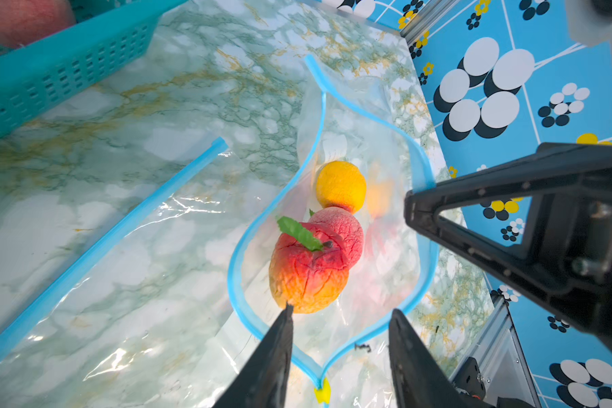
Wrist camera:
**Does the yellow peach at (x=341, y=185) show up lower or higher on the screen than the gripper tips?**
higher

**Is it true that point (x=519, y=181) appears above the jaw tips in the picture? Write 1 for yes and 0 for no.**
1

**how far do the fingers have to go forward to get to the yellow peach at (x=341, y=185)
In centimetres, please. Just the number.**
17.8

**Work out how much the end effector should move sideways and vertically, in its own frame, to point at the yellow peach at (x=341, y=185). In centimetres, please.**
right 0.5; down 2.5

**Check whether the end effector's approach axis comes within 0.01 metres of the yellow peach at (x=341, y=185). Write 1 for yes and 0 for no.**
0

